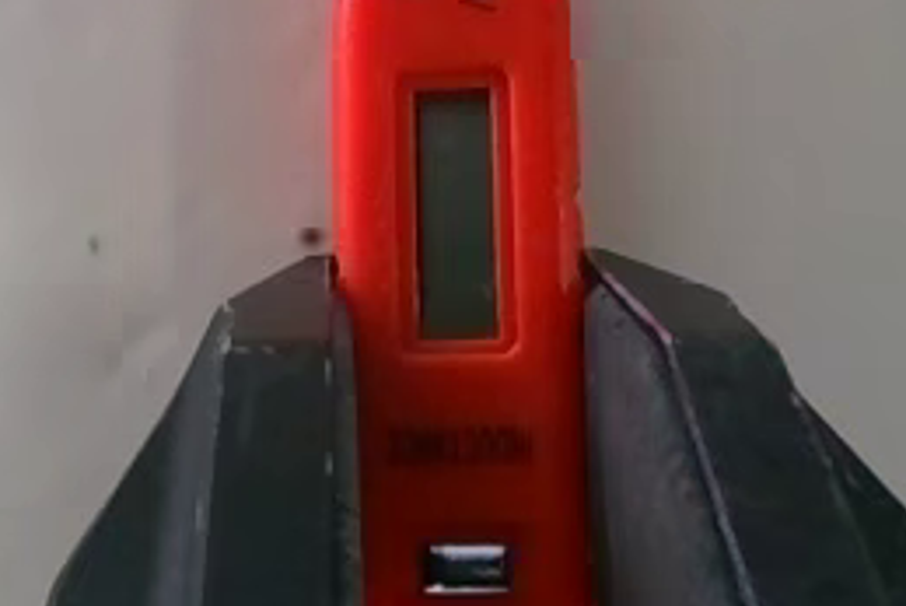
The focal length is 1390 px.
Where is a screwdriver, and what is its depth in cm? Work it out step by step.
Position in the image: (453, 43)
Edges: (332, 153), (574, 143)
Apparent span = √((574 - 332)² + (153 - 143)²) = 242 px
Real span ≈ 1.6 cm
Depth = focal length · real span / apparent span = 1390 · 1.6 / 242 = 9.2 cm
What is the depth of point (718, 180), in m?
0.108
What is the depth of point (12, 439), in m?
0.102
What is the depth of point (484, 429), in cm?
8.9
